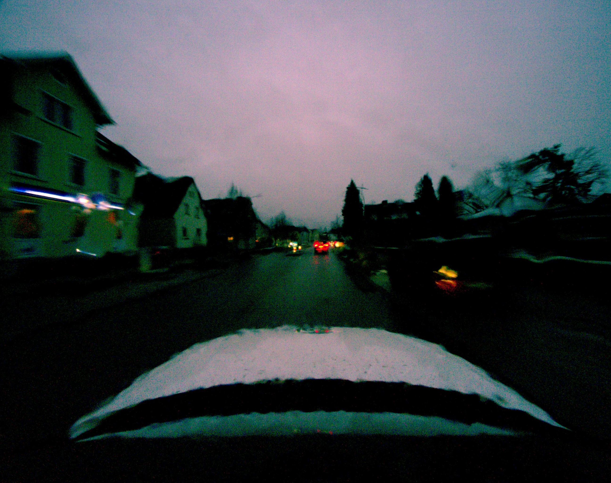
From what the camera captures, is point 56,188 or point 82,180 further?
point 82,180

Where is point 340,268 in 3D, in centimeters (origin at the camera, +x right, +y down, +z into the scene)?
(170, 153, 1242)

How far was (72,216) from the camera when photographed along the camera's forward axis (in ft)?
47.4

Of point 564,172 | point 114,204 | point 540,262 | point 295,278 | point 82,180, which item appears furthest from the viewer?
point 564,172

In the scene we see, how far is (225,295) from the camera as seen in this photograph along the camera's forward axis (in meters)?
7.02

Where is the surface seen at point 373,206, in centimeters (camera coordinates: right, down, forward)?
(1198, -627, 4289)

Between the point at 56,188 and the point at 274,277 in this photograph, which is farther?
the point at 56,188

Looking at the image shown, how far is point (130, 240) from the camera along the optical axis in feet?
61.8

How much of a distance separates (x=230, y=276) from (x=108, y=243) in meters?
12.3

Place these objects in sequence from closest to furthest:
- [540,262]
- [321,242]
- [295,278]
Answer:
[540,262] → [295,278] → [321,242]

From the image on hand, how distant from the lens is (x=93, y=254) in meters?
15.7

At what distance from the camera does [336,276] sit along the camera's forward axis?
9556 millimetres

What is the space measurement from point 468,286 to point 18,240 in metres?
19.5

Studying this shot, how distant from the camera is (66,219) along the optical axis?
46.0 feet

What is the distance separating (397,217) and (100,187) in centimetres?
3796

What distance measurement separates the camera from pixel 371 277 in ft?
29.0

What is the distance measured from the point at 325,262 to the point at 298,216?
1134 centimetres

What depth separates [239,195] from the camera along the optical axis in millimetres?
26427

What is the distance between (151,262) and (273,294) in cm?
900

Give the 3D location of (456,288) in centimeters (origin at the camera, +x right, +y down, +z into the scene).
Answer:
(283, 91, 440)

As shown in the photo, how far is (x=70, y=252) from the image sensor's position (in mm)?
12375

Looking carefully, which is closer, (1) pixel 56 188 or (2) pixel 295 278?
(2) pixel 295 278

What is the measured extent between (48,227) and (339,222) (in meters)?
33.9
